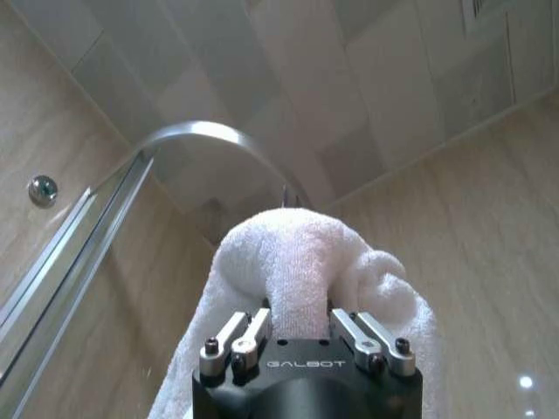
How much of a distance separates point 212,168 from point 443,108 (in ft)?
4.022

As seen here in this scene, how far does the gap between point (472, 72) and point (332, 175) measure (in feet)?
2.435

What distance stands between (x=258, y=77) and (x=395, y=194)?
2.748ft

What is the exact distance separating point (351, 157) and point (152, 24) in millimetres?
1094

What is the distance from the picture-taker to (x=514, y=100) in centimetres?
134.7

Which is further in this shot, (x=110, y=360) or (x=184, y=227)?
(x=184, y=227)

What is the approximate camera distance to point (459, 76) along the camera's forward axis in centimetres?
131.0

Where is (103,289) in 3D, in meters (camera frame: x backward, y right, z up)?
(-1.255, -0.795, -0.255)

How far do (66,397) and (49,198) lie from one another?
60.5 cm

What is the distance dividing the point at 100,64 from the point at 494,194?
1.888m

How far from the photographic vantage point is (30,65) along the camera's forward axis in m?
1.306

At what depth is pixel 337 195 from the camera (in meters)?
1.677

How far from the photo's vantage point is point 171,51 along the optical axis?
4.449 ft

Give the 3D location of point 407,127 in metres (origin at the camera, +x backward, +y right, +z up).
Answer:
(-1.447, 0.639, 0.326)

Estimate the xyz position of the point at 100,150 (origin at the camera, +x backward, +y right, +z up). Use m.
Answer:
(-1.460, -0.937, 0.242)

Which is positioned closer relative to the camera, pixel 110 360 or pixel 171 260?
pixel 110 360

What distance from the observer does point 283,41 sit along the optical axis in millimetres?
1295

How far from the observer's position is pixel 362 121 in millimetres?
1451

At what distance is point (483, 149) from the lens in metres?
1.344

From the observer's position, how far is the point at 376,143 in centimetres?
150.3

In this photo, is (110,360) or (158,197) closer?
(110,360)
